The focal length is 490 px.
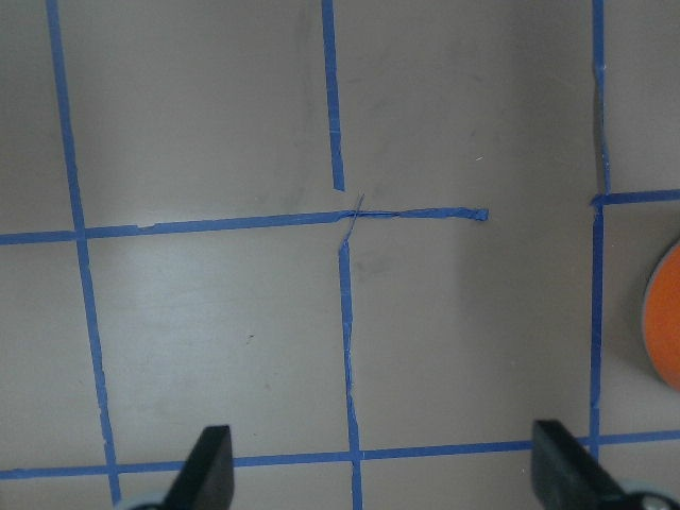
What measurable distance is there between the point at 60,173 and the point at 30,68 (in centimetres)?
9.4

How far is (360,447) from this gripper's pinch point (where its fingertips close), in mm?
351

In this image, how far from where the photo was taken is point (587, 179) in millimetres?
446

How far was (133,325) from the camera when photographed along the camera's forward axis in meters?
0.468

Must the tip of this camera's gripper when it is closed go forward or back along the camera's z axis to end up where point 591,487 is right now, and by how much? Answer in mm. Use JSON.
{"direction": "back", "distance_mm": 50}

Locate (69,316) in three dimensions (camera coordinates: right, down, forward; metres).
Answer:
(-0.258, 0.056, 0.467)

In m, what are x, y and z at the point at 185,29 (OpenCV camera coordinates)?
(-0.136, -0.198, 0.428)

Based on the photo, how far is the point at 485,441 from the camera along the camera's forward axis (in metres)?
0.485

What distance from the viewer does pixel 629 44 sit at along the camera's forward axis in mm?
428

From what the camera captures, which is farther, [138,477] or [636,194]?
[138,477]

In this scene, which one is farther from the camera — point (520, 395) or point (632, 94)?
point (520, 395)

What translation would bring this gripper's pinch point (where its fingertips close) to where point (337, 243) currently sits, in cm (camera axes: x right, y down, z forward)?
(-1.6, -7.0, 29.5)

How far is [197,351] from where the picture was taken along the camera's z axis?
47.2 centimetres

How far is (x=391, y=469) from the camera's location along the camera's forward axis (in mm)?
490

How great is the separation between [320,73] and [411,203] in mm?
140

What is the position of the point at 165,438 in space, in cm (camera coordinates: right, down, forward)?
(-17.3, 17.9, 48.5)

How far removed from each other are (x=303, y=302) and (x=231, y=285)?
0.069 meters

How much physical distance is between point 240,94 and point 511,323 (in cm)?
32.6

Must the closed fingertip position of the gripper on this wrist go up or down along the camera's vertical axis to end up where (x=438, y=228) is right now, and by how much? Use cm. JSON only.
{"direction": "up", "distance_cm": 8.3}

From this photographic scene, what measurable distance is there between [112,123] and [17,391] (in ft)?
0.908

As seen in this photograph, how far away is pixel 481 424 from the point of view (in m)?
0.482

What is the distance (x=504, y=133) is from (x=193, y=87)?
278 millimetres

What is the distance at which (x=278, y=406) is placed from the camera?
48.0 cm

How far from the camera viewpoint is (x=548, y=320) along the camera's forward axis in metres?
0.466

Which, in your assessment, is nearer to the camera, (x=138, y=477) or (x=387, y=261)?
(x=387, y=261)
